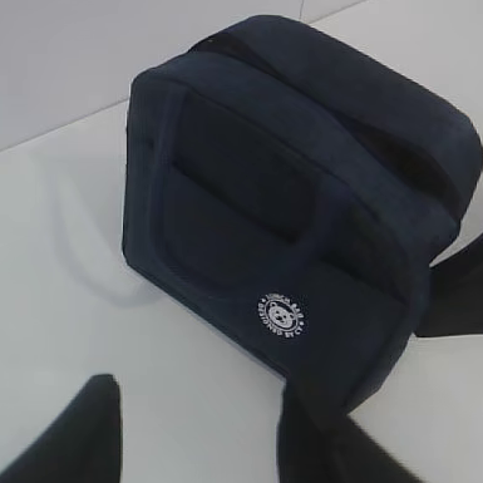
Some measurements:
[INFO] the bag at (301, 180) measured width: 8.4 inches.
[INFO] the round white logo at (281, 315) grip opening: 1.4 inches.
